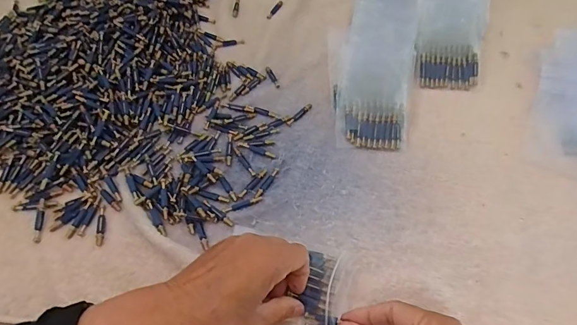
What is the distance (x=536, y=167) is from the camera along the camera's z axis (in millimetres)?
405

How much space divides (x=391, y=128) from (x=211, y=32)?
0.889 ft

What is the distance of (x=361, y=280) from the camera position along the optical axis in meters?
0.334

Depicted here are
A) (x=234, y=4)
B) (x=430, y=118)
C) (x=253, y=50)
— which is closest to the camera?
(x=430, y=118)

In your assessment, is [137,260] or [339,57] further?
[339,57]

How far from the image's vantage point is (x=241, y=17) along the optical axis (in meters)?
0.533

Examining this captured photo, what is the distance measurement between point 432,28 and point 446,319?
34.9 cm

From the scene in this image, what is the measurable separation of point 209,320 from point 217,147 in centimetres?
20.4

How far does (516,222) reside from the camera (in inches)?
14.55

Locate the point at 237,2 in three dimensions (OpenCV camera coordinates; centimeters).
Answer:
(-7.3, -22.8, 54.8)

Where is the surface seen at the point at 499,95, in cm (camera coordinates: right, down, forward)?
(25.2, -8.0, 45.8)

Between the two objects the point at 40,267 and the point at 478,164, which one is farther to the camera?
the point at 478,164

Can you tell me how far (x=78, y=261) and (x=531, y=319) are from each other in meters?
0.392

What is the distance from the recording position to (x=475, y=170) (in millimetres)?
401

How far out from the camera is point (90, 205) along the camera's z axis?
1.204ft

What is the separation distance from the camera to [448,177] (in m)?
0.397

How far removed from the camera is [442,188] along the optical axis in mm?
390

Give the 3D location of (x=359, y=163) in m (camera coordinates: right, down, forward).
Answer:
(0.075, 0.001, 0.404)

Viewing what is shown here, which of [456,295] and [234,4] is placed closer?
[456,295]

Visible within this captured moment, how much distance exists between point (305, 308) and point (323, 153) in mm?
162

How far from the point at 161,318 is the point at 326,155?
23.3cm

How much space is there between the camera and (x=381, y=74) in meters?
0.437

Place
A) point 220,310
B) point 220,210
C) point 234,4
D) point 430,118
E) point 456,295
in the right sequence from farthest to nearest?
1. point 234,4
2. point 430,118
3. point 220,210
4. point 456,295
5. point 220,310
